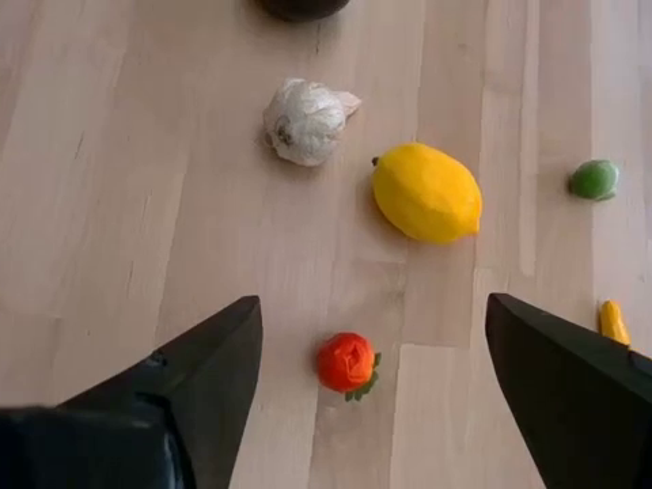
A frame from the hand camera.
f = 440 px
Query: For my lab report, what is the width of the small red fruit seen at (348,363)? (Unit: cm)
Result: 3 cm
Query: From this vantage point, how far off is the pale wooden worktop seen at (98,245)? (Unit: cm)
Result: 24 cm or so.
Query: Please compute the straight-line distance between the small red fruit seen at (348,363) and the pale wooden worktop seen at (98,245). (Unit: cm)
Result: 15 cm or so.
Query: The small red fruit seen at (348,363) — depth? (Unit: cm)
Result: 23 cm from the camera.
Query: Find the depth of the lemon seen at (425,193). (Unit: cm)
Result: Estimated at 24 cm.
